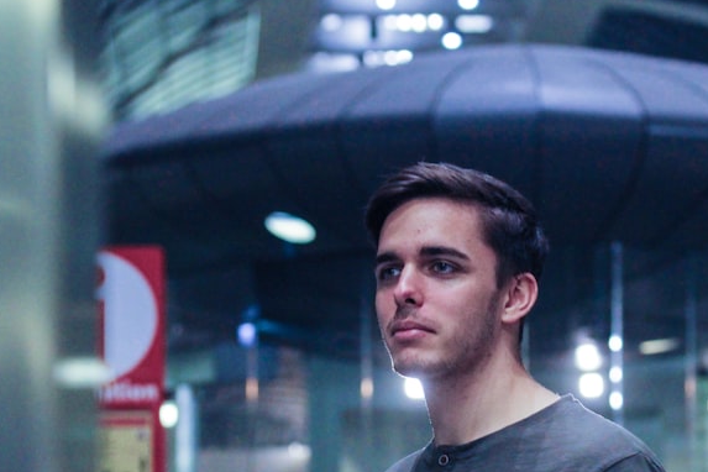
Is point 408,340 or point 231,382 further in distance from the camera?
point 231,382

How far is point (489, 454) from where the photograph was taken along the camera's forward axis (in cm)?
226

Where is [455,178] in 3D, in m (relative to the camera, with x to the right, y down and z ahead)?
(0.15, -0.08, 2.32)

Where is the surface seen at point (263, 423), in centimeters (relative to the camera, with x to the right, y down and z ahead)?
(-65, 134, 1159)

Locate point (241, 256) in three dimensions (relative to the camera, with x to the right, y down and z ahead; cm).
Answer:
(-81, 15, 1164)

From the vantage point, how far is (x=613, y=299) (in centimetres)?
1135

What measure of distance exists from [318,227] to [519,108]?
185cm

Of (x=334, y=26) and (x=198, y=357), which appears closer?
(x=198, y=357)

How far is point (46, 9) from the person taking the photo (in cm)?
132

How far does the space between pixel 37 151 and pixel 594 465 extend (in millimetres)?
1051

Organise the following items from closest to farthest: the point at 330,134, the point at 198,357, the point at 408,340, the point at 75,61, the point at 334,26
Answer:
the point at 75,61
the point at 408,340
the point at 330,134
the point at 198,357
the point at 334,26

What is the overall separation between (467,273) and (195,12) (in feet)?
125

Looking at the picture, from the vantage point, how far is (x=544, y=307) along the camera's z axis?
11.4 metres

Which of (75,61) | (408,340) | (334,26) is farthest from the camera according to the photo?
(334,26)

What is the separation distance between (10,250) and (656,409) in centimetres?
1043

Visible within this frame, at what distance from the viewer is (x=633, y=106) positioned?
10004 mm

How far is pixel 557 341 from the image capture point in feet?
37.7

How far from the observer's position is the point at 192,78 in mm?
47323

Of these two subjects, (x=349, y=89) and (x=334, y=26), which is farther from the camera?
(x=334, y=26)

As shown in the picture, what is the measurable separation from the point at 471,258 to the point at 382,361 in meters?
9.46

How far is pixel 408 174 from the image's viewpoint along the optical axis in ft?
7.75

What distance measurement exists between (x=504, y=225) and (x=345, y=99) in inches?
318

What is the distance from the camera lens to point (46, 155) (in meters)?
1.32
